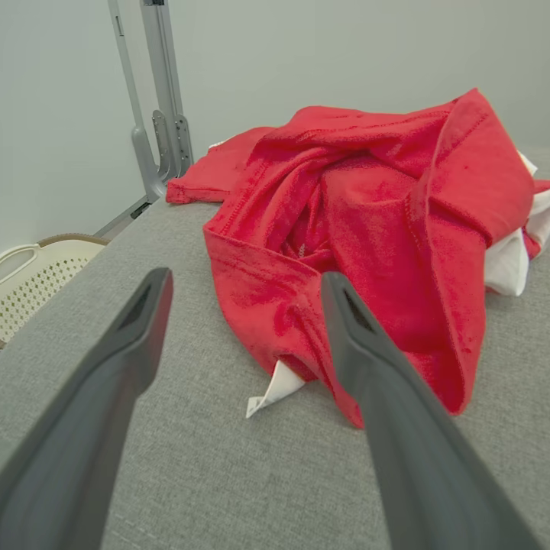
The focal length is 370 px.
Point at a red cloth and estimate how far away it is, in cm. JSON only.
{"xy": [369, 195], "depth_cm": 20.4}
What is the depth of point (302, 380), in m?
0.188
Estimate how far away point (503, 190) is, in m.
0.178
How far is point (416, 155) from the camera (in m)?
0.209
